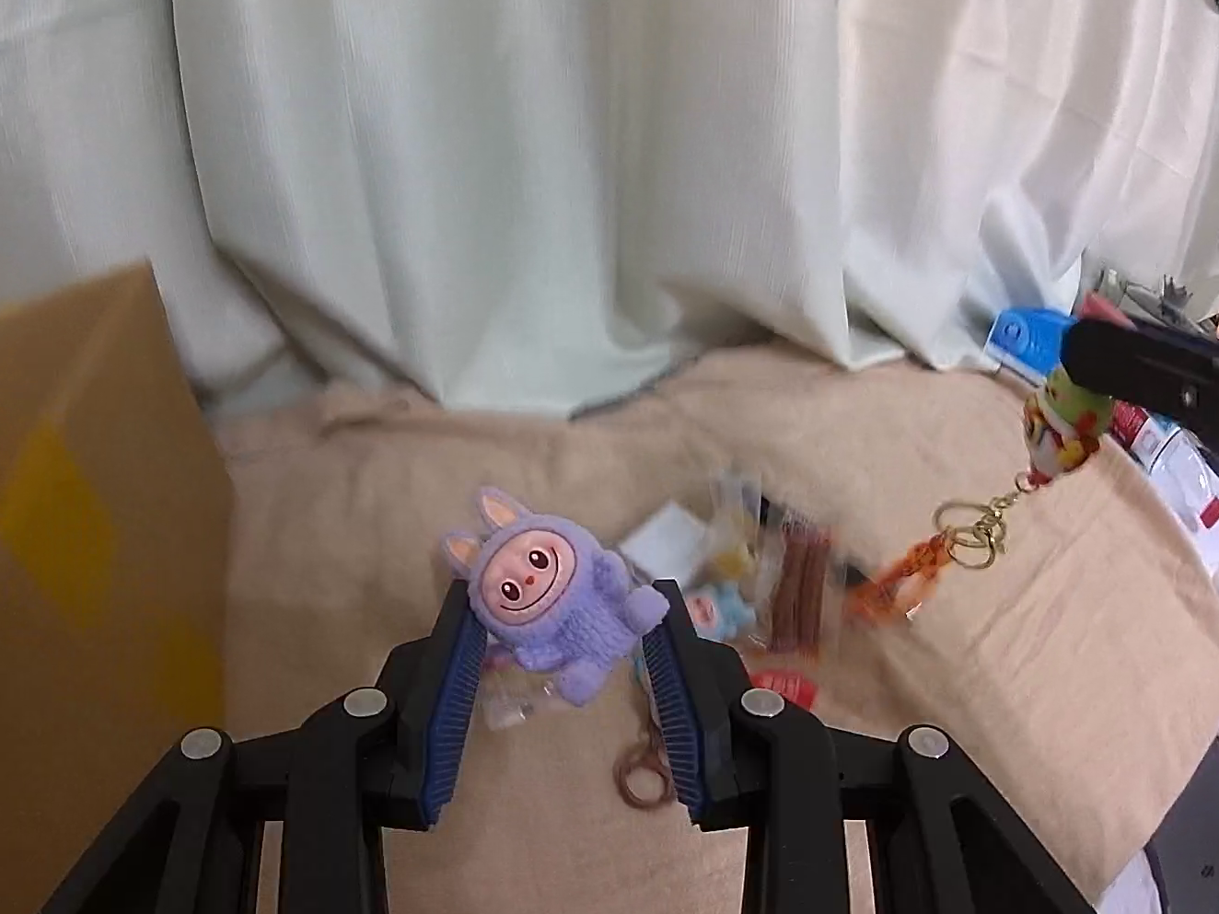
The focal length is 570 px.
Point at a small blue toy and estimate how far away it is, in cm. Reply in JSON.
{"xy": [725, 605], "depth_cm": 25.7}
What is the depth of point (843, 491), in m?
0.333
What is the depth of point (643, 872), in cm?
17.9
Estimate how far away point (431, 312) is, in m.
0.351
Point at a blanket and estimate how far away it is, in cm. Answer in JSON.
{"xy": [554, 862], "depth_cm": 18.2}
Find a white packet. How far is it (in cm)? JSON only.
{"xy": [669, 536], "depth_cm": 28.2}
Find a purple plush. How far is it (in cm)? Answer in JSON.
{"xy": [554, 600], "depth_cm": 10.0}
